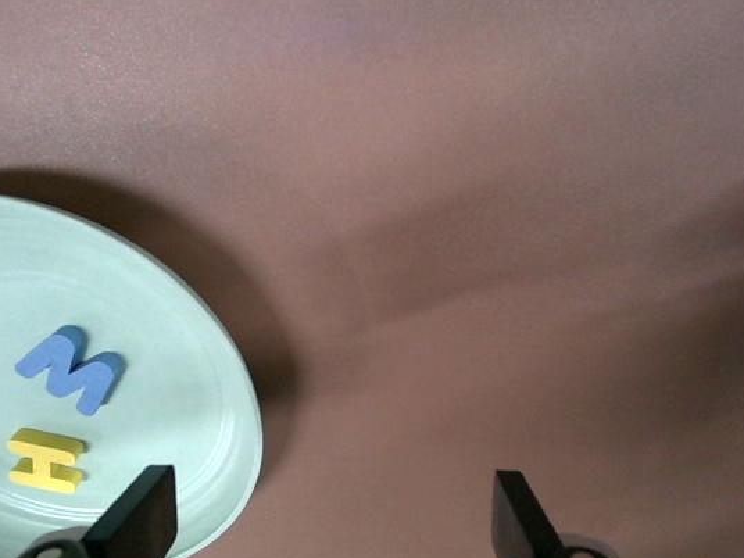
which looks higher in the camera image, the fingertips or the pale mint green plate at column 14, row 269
the pale mint green plate at column 14, row 269
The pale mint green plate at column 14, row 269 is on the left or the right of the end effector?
left
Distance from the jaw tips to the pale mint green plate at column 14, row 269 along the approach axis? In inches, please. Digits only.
2.4
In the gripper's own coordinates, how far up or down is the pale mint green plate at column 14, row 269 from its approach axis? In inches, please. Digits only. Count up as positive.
2.6
